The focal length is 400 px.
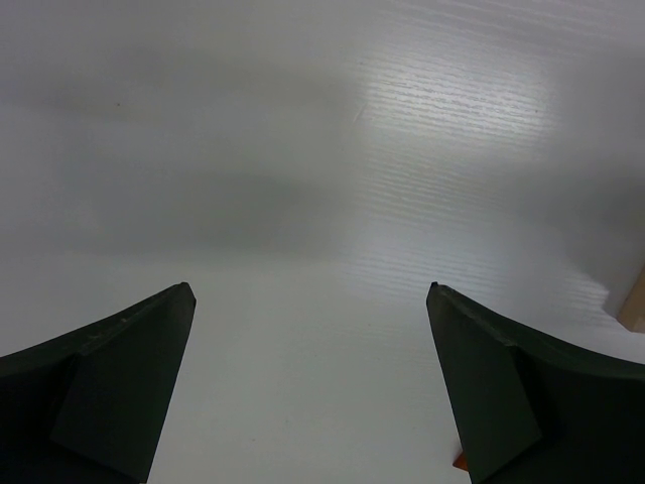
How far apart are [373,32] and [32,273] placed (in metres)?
0.241

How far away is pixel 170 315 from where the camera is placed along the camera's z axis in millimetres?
127

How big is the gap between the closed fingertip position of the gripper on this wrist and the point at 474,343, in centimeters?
6.6

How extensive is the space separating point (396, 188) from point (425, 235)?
0.120 ft

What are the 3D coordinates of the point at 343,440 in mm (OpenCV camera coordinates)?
(14, 159, 315)

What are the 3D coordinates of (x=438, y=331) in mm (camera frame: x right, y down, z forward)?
(38, 30, 134)

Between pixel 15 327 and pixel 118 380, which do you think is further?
pixel 15 327

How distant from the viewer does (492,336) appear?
3.58 inches

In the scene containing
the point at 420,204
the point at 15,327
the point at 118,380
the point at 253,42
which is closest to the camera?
the point at 118,380

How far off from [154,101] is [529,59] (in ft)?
0.639

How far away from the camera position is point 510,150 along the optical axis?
222mm

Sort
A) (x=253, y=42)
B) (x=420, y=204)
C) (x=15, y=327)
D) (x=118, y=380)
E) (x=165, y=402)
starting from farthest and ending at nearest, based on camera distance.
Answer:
(x=15, y=327) → (x=420, y=204) → (x=253, y=42) → (x=165, y=402) → (x=118, y=380)

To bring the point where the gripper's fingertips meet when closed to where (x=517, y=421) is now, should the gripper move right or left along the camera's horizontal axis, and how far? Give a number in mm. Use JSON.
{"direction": "right", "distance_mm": 45}

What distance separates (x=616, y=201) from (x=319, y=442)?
0.271 metres

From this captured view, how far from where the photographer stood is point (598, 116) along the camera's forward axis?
216 millimetres

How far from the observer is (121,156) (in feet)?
0.698

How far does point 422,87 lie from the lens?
20.5 cm

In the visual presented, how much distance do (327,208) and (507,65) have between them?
12.1cm

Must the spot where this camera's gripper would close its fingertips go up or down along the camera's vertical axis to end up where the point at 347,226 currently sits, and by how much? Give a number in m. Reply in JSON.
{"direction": "up", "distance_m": 0.028}

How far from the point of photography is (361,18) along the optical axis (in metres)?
0.191

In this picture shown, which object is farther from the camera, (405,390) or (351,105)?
(405,390)

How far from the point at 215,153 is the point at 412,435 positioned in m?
0.263

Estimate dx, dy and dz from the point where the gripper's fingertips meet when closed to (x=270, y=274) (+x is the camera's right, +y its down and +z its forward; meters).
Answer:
(-0.028, 0.002, 0.099)

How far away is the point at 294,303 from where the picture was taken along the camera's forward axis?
0.258 m

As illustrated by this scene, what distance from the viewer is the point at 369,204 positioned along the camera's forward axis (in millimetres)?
231

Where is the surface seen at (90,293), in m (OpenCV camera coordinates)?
(-0.149, 0.032, 0.247)
